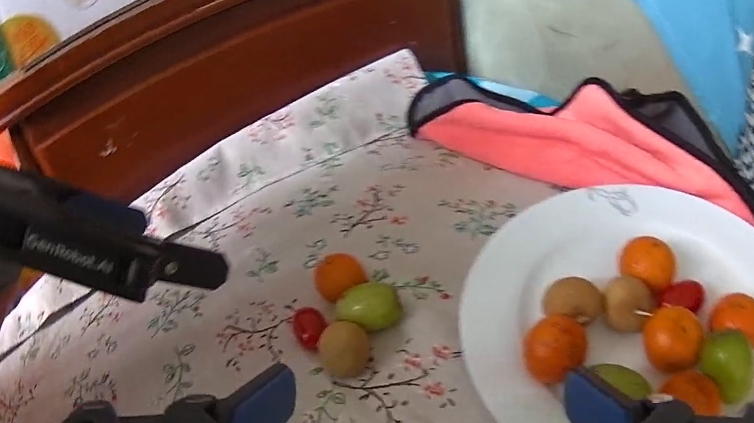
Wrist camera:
(1) The oval green fruit at (372, 303) — how wide is it in reality? Measure in centimetres. Just the number.
Solution: 3.5
(2) How far from the oval green fruit at (372, 303) is the green mango at (725, 359)? Measure in centimetres. Just the number.
Solution: 17.7
